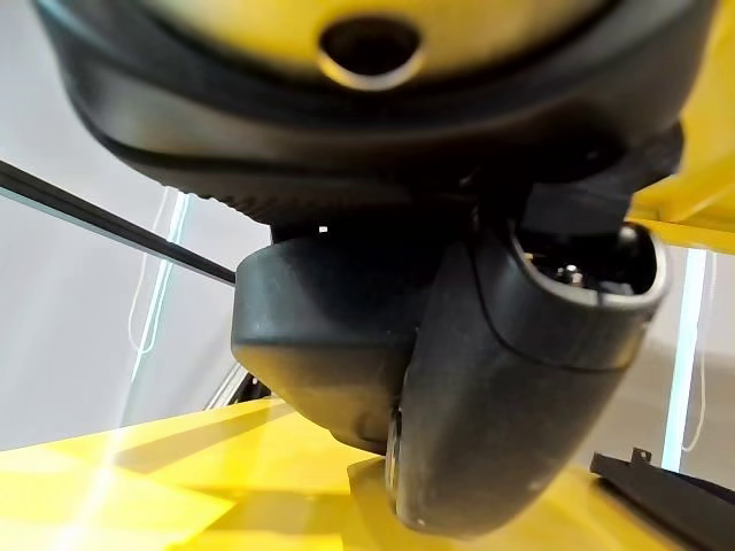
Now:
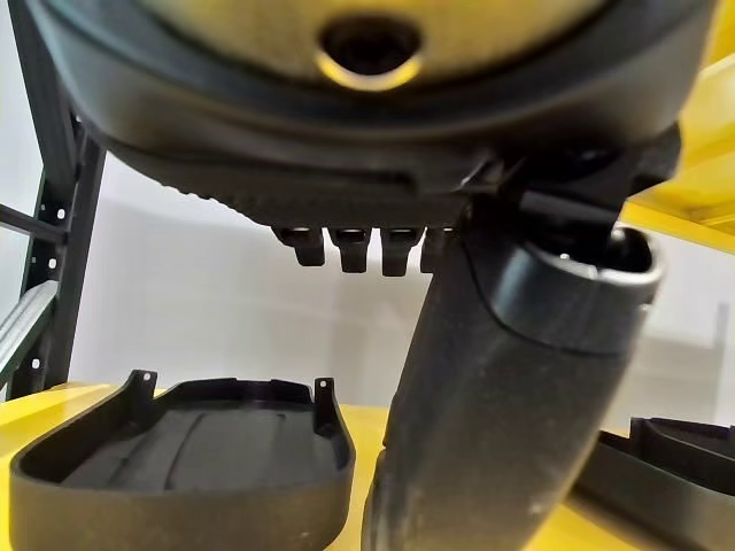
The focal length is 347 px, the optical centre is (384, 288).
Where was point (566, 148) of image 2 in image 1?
on the gripper
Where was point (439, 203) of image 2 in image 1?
on the gripper
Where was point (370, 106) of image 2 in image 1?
on the gripper
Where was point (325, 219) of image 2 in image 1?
on the gripper
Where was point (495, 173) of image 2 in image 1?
on the gripper
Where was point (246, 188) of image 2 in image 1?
on the gripper
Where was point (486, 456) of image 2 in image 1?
on the gripper
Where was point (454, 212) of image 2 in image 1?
on the gripper
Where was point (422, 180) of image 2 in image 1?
on the gripper
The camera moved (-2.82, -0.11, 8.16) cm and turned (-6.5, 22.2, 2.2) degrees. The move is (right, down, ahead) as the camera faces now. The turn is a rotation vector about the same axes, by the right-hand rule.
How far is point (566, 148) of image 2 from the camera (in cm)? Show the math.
Match in image 1: it moves with the camera, so can't triangulate
Depth by eye ≈ 5.2 cm
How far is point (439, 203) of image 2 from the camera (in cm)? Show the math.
Match in image 1: it moves with the camera, so can't triangulate
Depth by eye ≈ 6.8 cm
